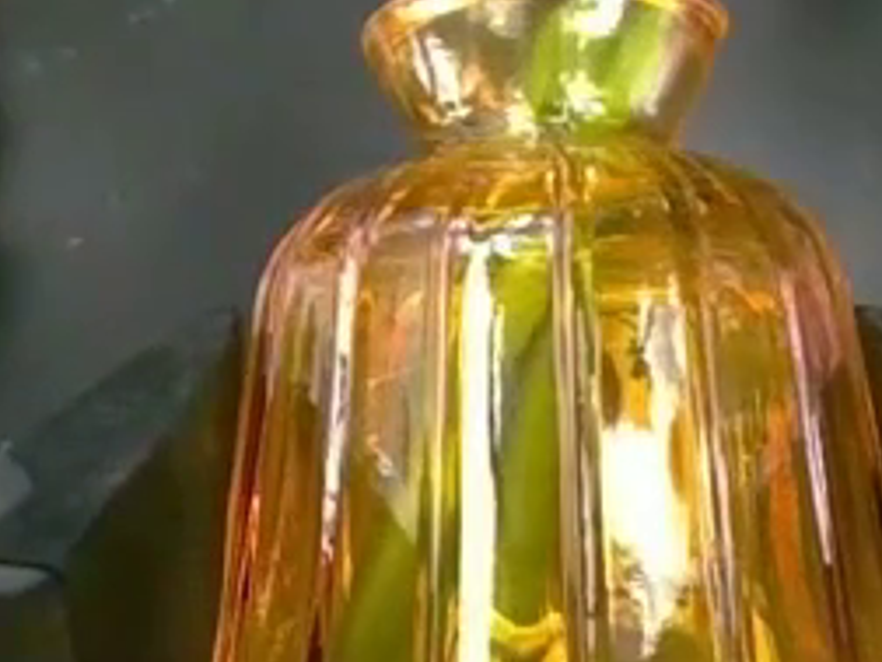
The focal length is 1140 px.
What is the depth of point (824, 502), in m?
0.082
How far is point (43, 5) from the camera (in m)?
0.356
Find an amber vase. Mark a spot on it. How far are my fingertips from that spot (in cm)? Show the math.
Where the fingertips would meet: pixel (593, 361), depth: about 10.9 cm
Amber vase: pixel (568, 590), depth: about 7.5 cm
Forward = object depth - fingertip depth = 7.5 - 10.9 = -3.4 cm
Right of the fingertips: about -0.5 cm
Down from the fingertips: about 0.9 cm
Total distance = sqrt(forward^2 + right^2 + down^2) = sqrt((-3.4)^2 + (-0.5)^2 + 0.9^2) = 3.6 cm
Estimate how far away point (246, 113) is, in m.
0.300
